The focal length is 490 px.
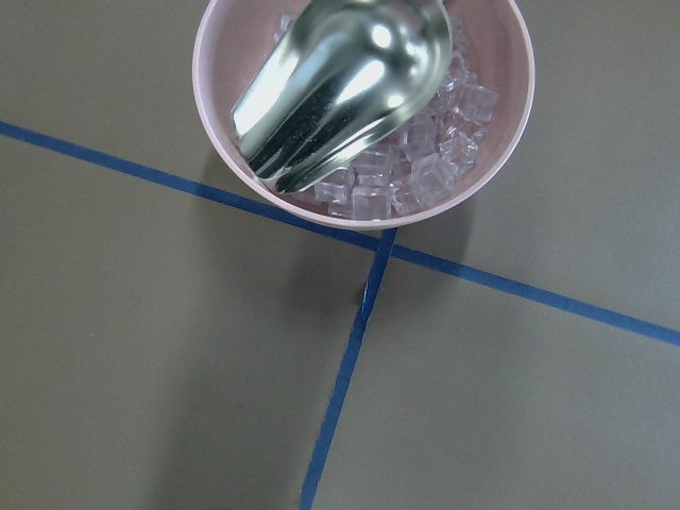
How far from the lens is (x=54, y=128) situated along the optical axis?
380 mm

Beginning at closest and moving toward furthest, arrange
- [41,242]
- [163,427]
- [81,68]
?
[163,427], [41,242], [81,68]

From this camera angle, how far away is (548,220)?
0.37m

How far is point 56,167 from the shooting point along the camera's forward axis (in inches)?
14.72

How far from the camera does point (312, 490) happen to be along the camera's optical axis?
0.33m

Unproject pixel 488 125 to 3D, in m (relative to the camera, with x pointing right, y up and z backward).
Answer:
(0.098, 0.085, -0.328)

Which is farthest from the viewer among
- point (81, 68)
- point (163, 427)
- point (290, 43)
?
point (81, 68)

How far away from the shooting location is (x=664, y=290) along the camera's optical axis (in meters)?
0.36

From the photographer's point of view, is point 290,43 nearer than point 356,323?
Yes

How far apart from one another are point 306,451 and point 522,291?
0.19 meters

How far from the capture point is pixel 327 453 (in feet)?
1.11

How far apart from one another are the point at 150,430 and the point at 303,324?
0.418ft

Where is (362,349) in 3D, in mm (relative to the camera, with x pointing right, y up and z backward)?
(15, -69, -352)

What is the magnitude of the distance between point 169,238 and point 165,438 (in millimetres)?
141

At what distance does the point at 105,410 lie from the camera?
341 mm

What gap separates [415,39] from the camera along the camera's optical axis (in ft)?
0.99

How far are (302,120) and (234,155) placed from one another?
0.05 meters

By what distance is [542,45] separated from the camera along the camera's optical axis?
40.0 centimetres

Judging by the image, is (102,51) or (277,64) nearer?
(277,64)

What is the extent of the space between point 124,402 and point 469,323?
25.0cm

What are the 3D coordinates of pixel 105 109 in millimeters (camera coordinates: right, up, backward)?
(-184, 112, -383)

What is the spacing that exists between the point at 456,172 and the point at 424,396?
0.516 feet

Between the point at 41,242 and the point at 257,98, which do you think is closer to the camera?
the point at 257,98
